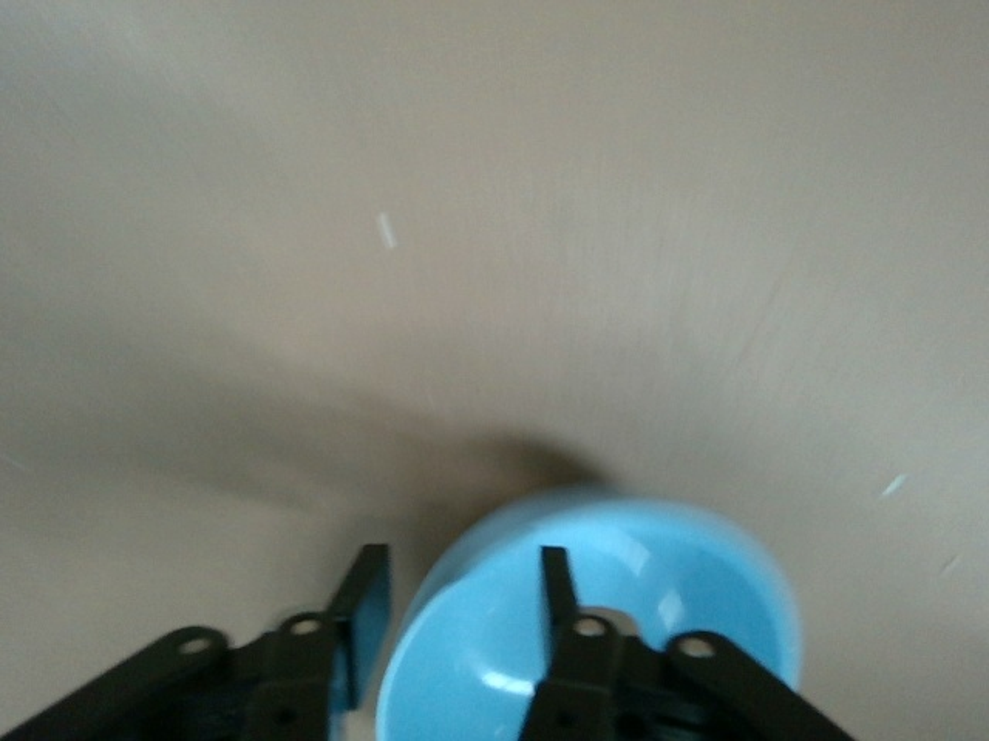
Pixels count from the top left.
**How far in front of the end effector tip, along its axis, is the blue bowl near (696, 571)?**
Ignoring sideways offset, the blue bowl near (696, 571) is ahead of the fingertips along the gripper's pointing direction by 2.1 cm.

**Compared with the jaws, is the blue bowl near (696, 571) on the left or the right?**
Relative to the end effector, the blue bowl near (696, 571) falls on the right.

